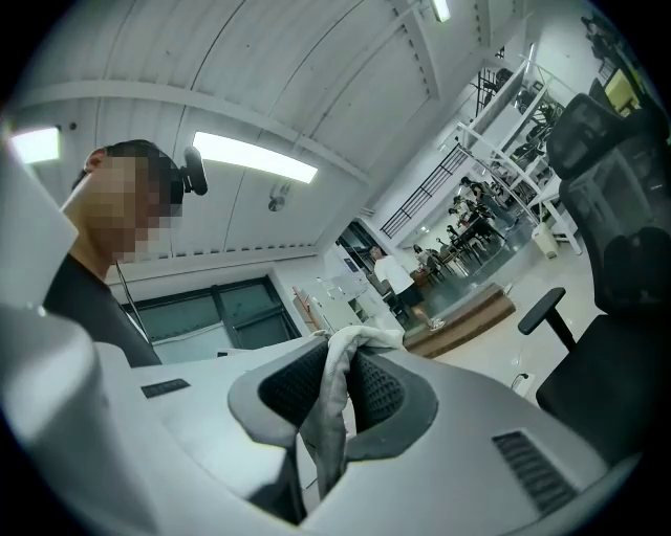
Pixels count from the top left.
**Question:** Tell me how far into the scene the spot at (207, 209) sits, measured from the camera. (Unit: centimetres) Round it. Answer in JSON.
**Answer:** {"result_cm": 150}

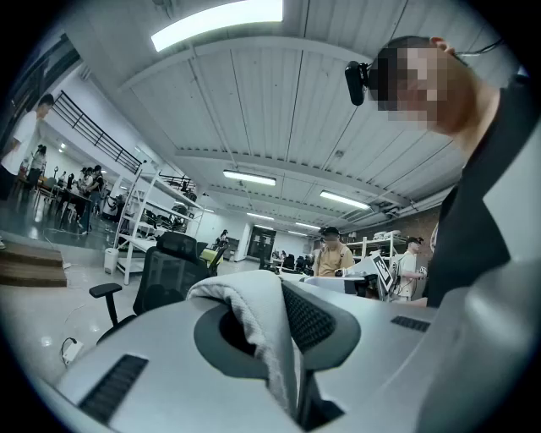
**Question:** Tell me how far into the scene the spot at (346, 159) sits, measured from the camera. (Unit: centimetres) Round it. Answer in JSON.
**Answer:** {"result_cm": 198}

